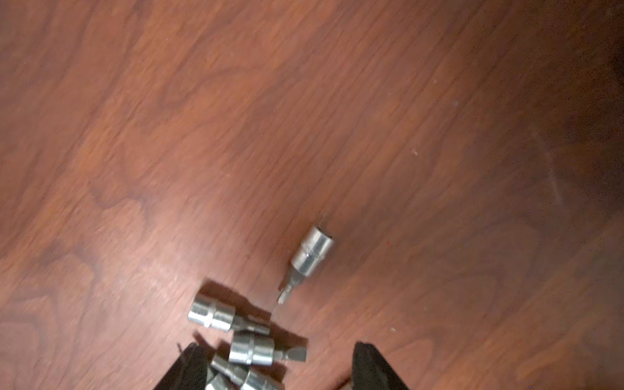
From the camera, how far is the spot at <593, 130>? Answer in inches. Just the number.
5.0
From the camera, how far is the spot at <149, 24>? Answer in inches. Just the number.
3.8
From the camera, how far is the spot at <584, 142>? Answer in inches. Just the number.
5.0
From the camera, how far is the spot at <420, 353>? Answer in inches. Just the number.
5.3
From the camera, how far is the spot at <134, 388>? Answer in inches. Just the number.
4.6
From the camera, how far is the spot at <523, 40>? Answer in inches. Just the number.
4.6
